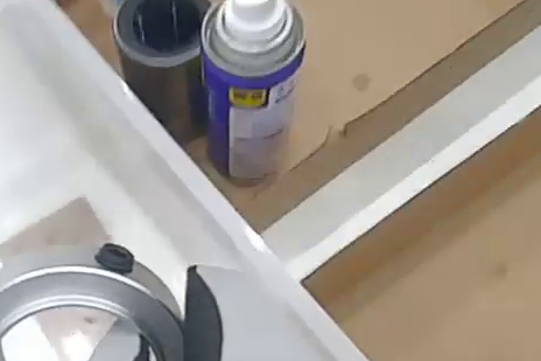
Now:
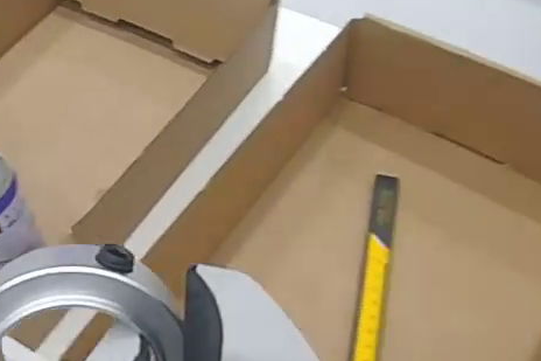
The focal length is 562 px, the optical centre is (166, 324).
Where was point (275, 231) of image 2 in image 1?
out of view
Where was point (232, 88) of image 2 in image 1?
out of view
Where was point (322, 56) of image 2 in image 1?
out of view
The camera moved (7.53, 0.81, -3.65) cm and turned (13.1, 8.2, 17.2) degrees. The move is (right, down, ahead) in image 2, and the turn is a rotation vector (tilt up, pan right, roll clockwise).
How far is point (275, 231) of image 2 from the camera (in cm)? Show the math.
In image 1: out of view, so can't triangulate
Depth ≈ 37.5 cm
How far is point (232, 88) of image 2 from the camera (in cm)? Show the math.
In image 1: out of view, so can't triangulate
Depth ≈ 39.7 cm
